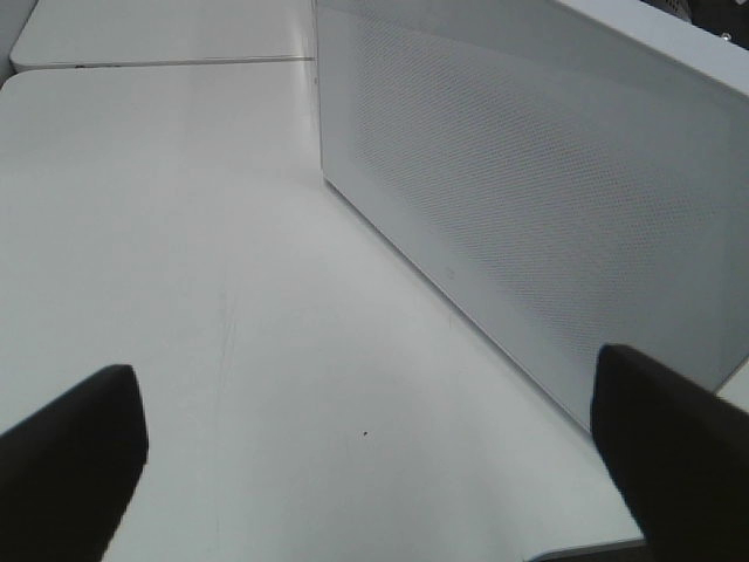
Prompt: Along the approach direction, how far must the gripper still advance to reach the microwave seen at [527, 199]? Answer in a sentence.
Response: Depth-wise, along the approach, the microwave seen at [527, 199] lies in front of the fingers by 22.4 centimetres.

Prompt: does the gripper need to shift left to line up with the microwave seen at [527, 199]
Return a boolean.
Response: False

